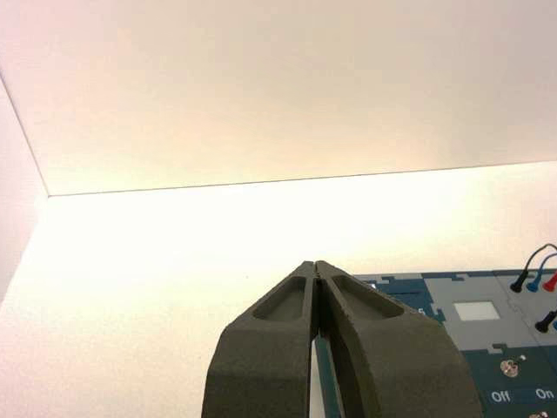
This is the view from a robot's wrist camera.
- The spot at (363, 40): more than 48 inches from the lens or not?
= No.
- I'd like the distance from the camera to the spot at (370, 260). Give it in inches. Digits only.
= 23.7
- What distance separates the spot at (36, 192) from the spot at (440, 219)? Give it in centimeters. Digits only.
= 71.3
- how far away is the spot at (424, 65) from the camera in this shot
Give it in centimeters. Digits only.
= 65.7
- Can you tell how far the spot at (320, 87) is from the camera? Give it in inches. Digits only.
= 25.6
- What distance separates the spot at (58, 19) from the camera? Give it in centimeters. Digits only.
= 52.8
